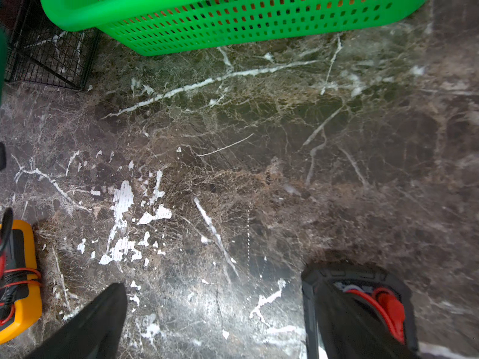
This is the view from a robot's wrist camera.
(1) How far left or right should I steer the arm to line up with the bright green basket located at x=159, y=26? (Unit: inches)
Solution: Something like 2.4in left.
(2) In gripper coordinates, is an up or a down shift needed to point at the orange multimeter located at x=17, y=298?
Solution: Move the gripper down.
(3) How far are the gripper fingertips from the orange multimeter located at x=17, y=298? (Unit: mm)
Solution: approx 313mm
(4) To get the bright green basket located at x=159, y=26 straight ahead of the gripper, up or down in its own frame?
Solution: Go up.
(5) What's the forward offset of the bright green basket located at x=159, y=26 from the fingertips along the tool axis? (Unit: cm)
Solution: The bright green basket located at x=159, y=26: 17.4cm.
